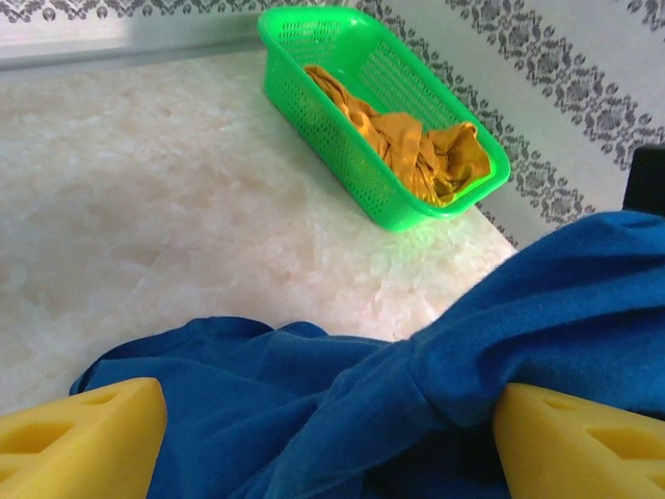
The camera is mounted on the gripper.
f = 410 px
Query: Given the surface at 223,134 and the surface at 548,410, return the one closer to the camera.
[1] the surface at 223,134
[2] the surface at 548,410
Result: 2
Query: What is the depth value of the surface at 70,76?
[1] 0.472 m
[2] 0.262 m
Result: 1
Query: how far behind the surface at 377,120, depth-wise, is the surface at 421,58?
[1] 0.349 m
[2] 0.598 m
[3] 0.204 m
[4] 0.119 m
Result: 4
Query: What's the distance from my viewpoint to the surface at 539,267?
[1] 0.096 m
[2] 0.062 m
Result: 1
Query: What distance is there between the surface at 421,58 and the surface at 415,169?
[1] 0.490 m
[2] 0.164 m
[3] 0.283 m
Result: 3
